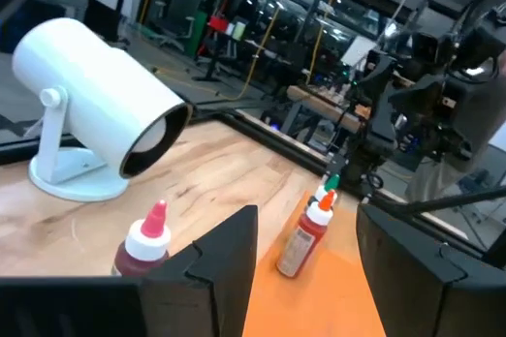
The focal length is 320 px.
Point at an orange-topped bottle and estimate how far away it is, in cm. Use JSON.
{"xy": [310, 230], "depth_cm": 36.0}
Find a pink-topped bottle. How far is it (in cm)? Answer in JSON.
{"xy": [142, 255], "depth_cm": 20.6}
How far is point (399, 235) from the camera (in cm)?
7.9
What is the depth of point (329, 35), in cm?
382.5
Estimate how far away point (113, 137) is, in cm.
30.0
